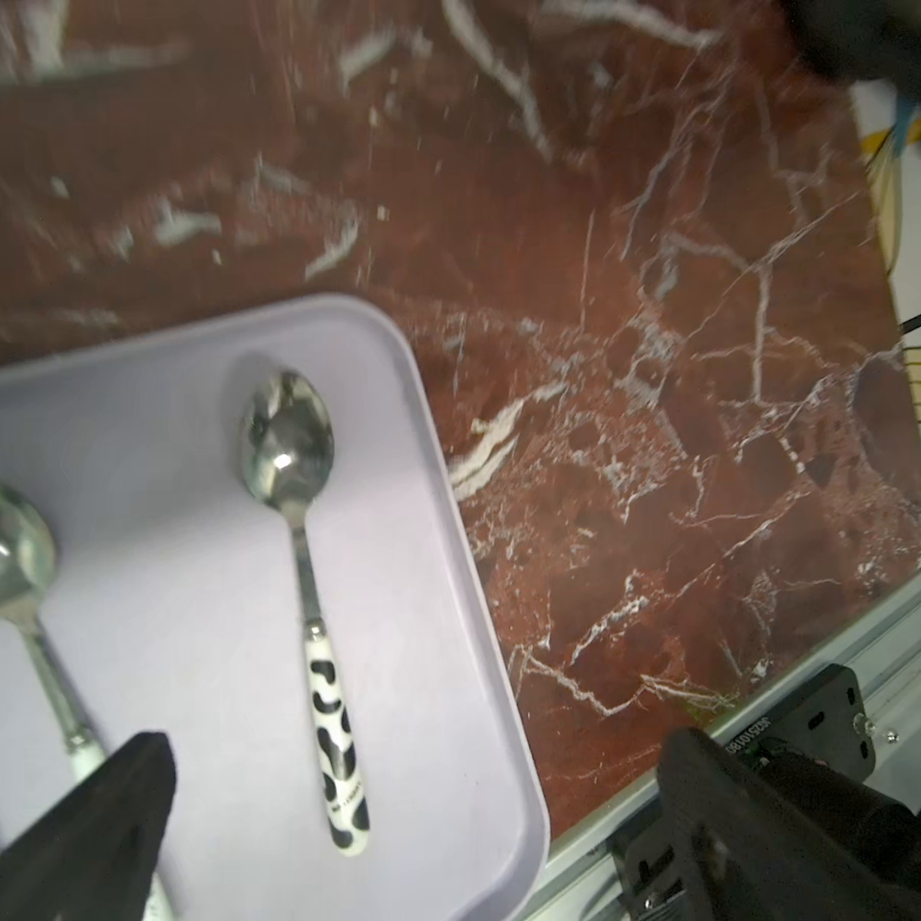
Pointing the fingers straight at the spoon near 286,446 calls for a shift of 4.9 cm to the left and 0.3 cm up.
The approach depth from the fingertips to the spoon near 286,446 is about 11.6 cm.
